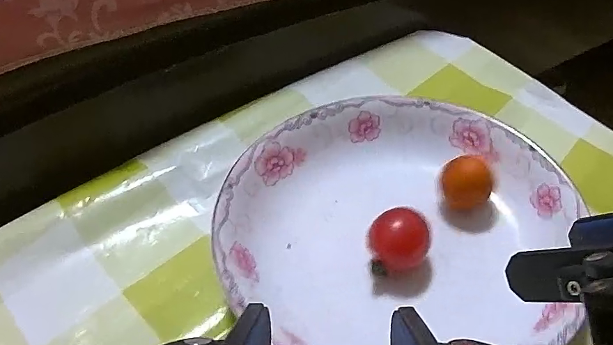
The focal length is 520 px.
[request] Which one is less deep in the scene, the white floral plate at 298,205 or the red tomato at 398,240?
[reply] red tomato
